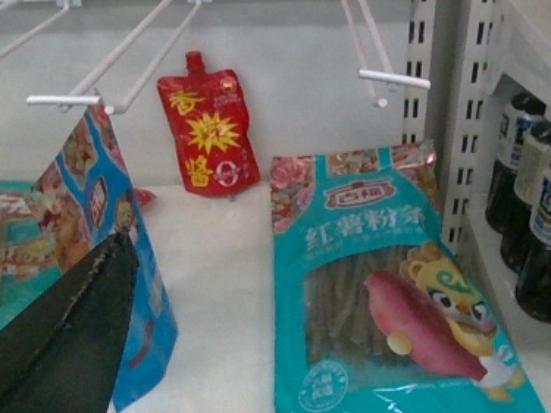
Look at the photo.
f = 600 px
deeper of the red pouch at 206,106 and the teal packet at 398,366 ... the red pouch
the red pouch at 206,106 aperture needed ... 9.2 cm
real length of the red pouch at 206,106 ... 17.9 cm
